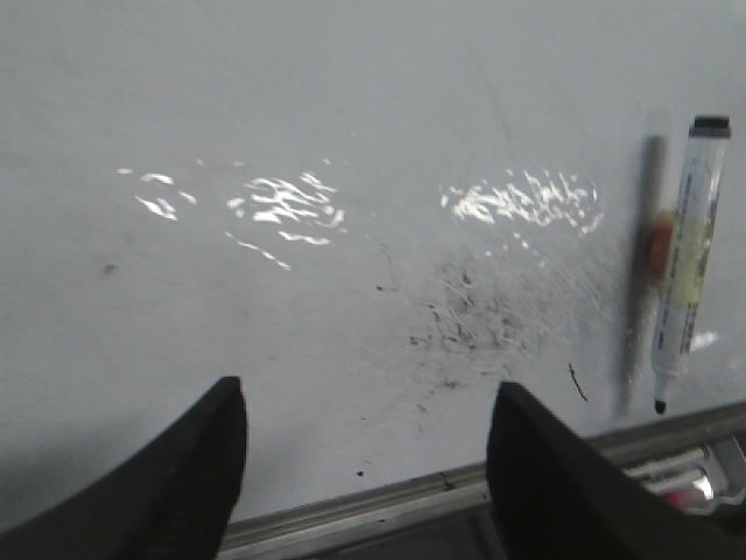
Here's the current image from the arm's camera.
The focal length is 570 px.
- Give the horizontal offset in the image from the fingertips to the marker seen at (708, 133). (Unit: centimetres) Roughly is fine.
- 14 centimeters to the right
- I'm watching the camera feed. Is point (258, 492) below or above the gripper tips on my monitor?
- below
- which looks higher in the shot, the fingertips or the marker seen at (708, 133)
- the marker seen at (708, 133)
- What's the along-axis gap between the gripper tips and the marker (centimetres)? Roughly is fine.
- 15 centimeters
